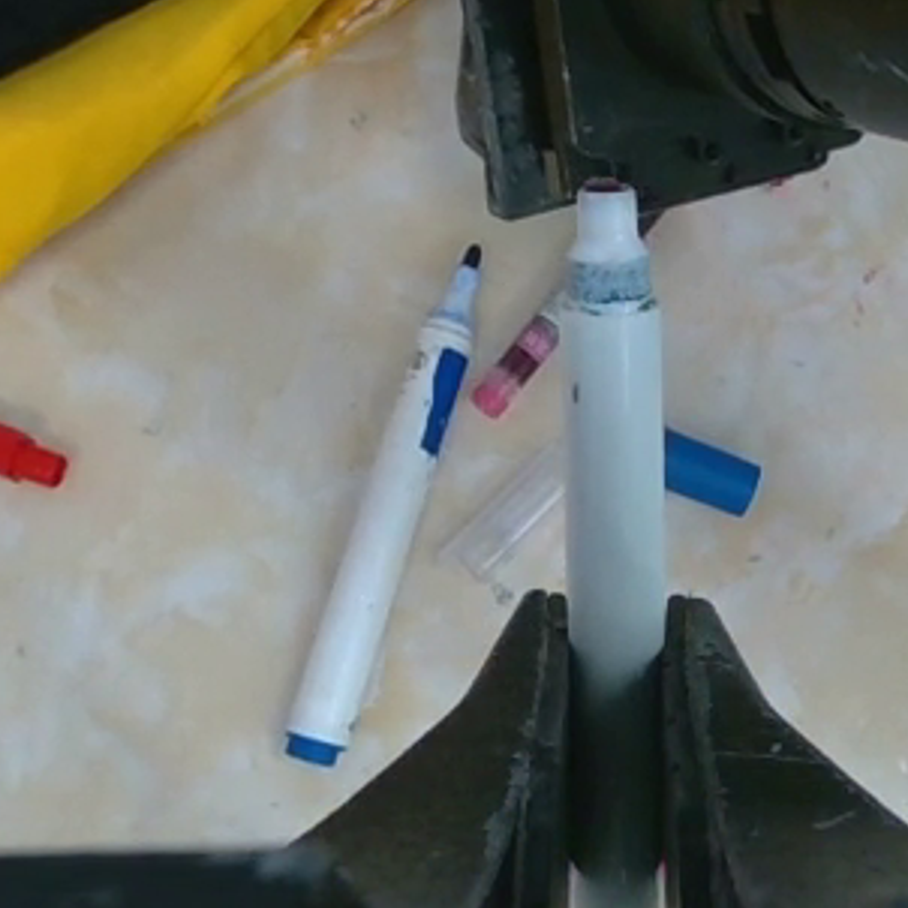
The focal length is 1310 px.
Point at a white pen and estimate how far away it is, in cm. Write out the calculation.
Location: (341, 671)
Edge pixels: (309, 763), (480, 259)
Span in the image = √((480 - 309)² + (763 - 259)²) = 532 px
Actual span ≈ 13.5 cm
Distance from the camera = focal length · actual span / span in the image = 1310 · 13.5 / 532 = 33.2 cm
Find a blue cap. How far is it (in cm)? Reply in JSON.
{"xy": [711, 476], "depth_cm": 33.6}
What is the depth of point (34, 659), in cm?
32.0
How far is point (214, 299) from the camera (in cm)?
34.2
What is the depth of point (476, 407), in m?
0.345
